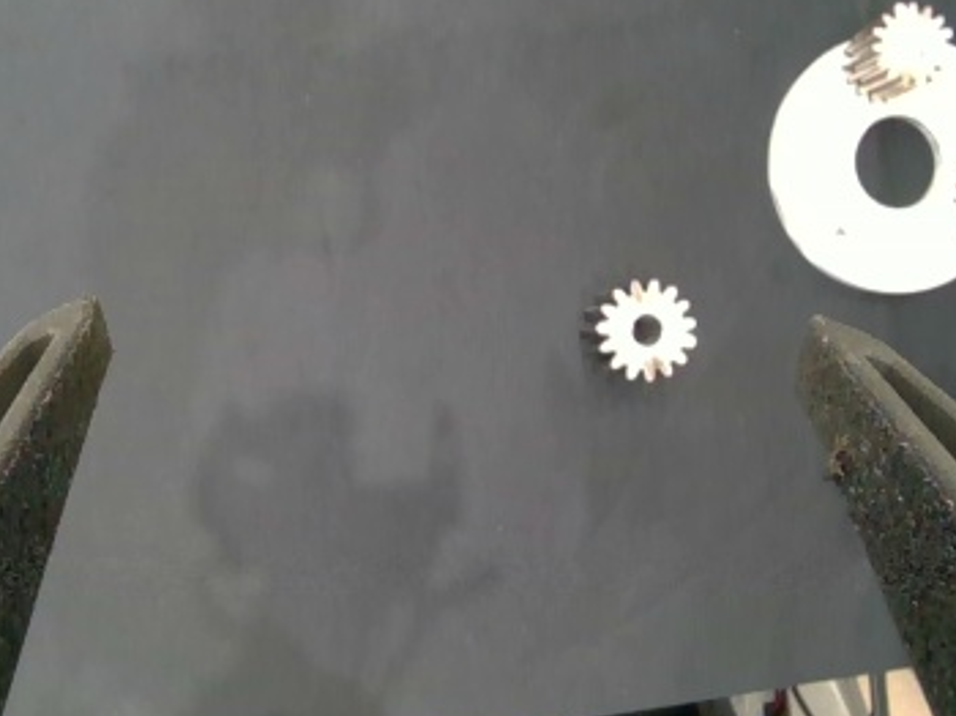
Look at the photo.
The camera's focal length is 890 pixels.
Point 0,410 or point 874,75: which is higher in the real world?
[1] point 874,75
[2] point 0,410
2
